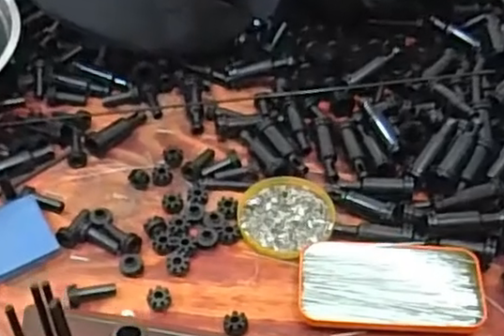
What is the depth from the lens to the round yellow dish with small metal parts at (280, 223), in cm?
57.1
